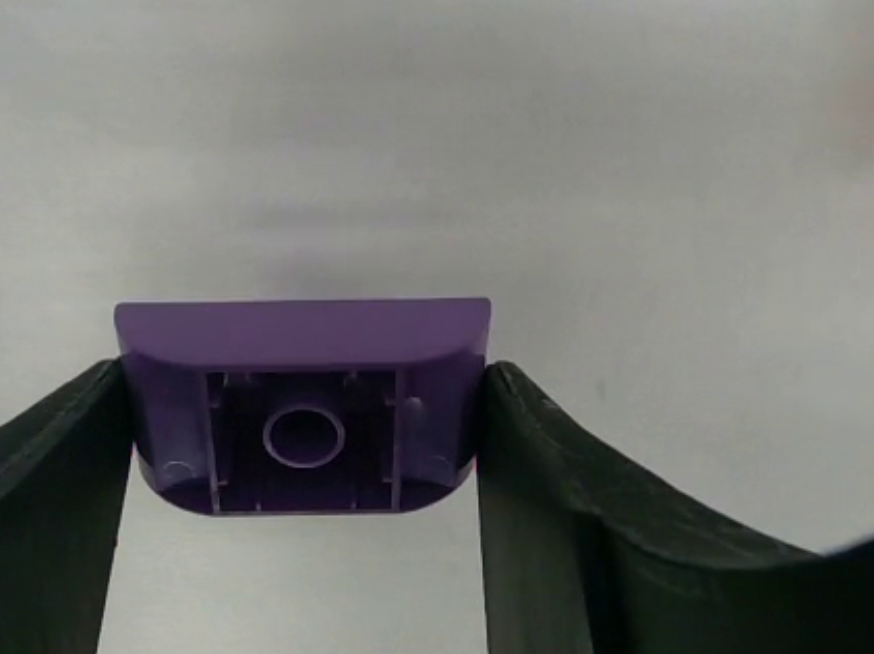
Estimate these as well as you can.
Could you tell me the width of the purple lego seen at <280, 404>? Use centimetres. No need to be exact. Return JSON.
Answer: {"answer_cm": 4}
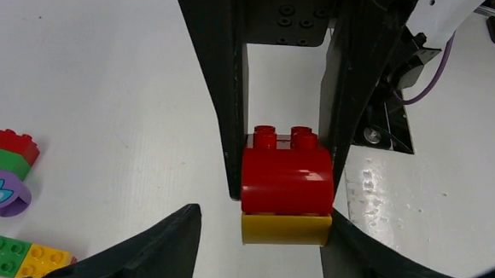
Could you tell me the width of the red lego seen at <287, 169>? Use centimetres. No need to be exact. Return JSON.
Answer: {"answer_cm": 3}
